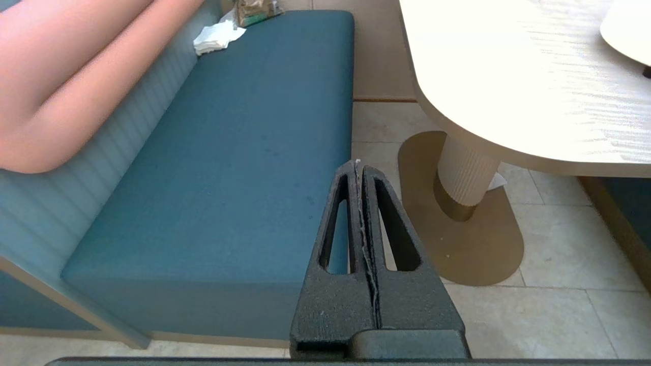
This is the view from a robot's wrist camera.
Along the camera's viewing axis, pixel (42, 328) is 86.2 centimeters out.
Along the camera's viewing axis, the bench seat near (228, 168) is 73.8 centimeters out.
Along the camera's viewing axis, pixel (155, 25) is 76.2 centimeters out.
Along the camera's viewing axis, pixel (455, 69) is 44.4 centimeters out.
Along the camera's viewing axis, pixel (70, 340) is 93.1 centimeters out.
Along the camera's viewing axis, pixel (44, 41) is 51.5 centimeters out.
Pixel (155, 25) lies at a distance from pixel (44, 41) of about 29.0 centimeters.
